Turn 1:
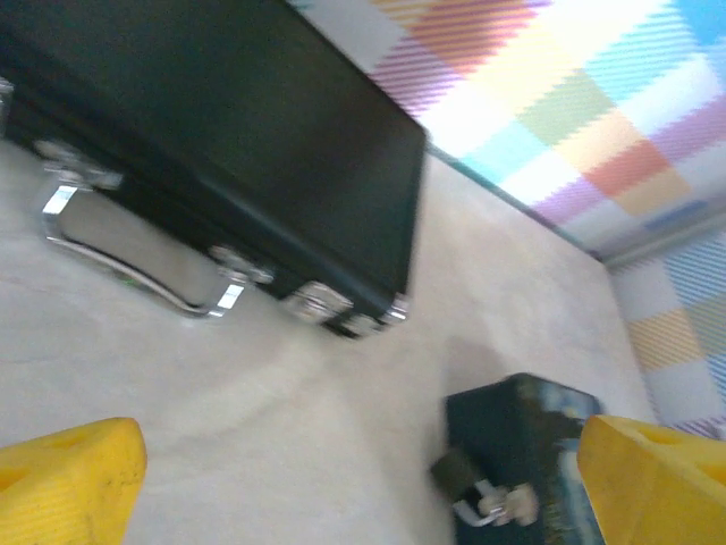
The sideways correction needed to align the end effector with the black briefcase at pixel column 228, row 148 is 6.9cm to the left.
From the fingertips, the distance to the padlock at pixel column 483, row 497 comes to 24.8cm.
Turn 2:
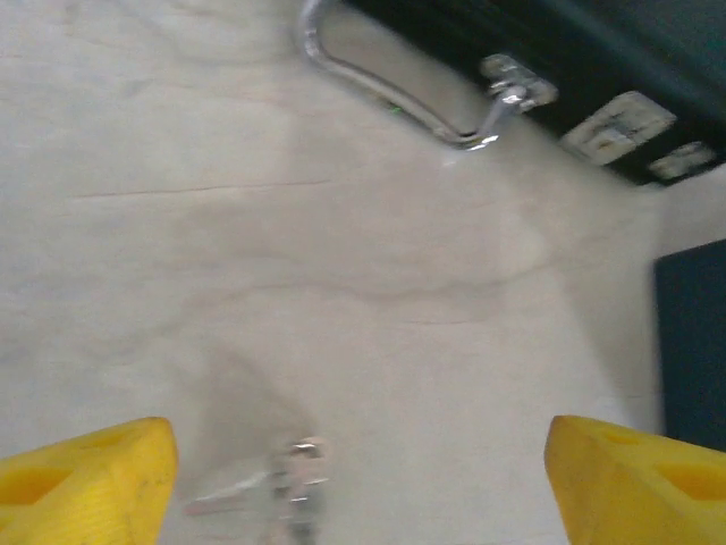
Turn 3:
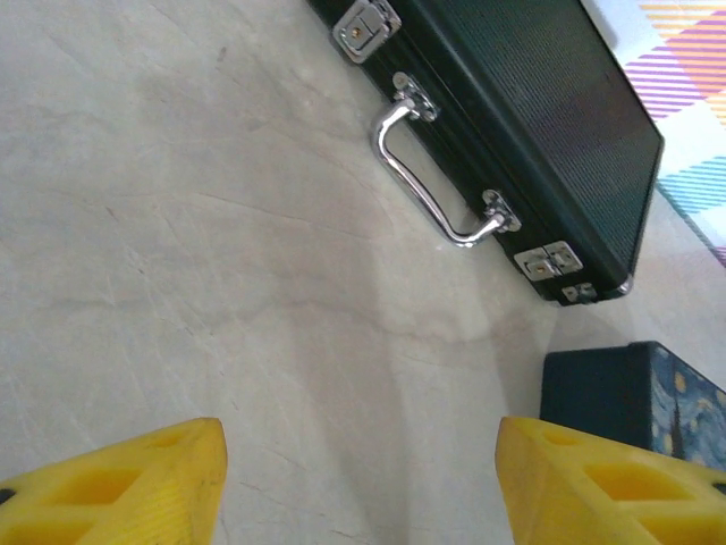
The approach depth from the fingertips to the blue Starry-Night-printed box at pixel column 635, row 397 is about 14.1cm.
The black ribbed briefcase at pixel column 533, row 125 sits 24.9cm from the gripper's fingertips.
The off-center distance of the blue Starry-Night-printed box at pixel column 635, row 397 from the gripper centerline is 17.0cm to the right.
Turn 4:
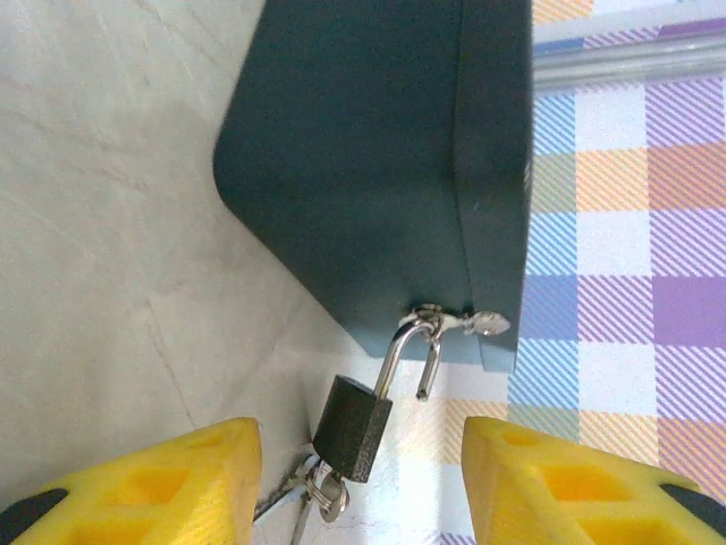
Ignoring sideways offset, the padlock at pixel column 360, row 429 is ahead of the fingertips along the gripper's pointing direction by 4.2cm.
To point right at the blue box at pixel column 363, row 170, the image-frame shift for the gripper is up.
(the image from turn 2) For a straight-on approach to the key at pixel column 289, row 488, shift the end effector 2.6cm to the left and 7.3cm down.
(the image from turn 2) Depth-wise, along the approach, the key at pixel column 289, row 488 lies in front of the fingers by 4.6cm.
